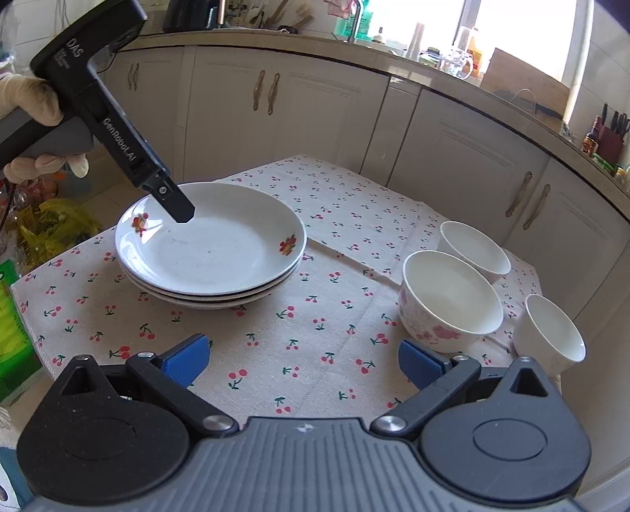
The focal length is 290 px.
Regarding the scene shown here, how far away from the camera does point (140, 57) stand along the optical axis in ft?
3.11

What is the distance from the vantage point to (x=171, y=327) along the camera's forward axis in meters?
0.21

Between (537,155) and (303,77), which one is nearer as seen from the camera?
(537,155)

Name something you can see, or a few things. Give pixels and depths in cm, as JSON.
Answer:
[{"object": "plates", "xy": [211, 244], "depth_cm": 28.9}]

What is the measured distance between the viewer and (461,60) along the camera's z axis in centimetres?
54.1

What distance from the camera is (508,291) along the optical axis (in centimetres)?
36.9

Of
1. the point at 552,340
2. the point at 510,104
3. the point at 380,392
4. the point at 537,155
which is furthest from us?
the point at 537,155

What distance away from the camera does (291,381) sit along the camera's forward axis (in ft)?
0.67

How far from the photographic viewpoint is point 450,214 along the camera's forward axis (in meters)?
0.73

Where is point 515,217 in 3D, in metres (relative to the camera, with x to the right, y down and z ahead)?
(0.564, -0.140, 0.630)

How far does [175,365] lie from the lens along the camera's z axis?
0.10 metres

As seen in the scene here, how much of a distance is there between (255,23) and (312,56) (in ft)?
2.41

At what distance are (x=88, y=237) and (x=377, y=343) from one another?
113.6cm

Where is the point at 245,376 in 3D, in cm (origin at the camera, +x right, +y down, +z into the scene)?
(-4.3, 7.7, 19.9)

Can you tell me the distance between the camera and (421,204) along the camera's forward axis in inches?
20.47

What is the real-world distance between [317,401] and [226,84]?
1.03 metres

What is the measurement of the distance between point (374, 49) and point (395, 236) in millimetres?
520

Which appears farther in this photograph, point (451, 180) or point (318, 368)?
point (451, 180)
